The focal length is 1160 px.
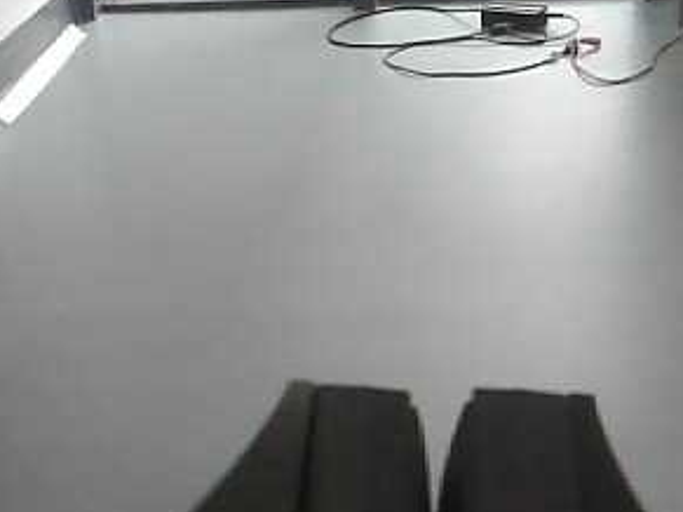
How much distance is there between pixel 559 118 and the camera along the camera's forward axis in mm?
2495

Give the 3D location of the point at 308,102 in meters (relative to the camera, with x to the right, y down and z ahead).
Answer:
(-0.074, -0.364, 2.723)

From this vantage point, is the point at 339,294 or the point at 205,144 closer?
the point at 339,294

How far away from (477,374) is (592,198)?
59.9 centimetres

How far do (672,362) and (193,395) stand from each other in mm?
699

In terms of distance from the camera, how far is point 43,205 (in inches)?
92.57

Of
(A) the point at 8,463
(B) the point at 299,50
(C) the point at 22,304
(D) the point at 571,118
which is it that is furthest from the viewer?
(B) the point at 299,50

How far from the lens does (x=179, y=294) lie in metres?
1.99

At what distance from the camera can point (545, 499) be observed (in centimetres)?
10.4

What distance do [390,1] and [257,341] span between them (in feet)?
5.72

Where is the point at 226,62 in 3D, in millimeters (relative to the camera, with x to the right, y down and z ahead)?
(-298, -510, 3041)

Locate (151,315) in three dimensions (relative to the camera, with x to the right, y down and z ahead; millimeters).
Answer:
(-309, 97, 1930)

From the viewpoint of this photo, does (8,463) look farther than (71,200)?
No

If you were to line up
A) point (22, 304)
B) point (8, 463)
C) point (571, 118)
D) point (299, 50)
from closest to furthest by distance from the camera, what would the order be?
1. point (8, 463)
2. point (22, 304)
3. point (571, 118)
4. point (299, 50)

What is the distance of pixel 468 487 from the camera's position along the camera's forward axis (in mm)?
108

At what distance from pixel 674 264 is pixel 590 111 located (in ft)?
2.29

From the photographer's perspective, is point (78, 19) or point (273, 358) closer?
point (273, 358)

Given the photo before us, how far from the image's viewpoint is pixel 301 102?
2.73 m

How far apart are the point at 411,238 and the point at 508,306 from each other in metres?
0.29

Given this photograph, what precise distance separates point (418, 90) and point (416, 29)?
47.7cm

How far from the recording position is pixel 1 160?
2589 millimetres

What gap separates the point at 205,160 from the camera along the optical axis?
2.48 metres

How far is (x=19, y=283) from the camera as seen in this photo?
6.807 ft
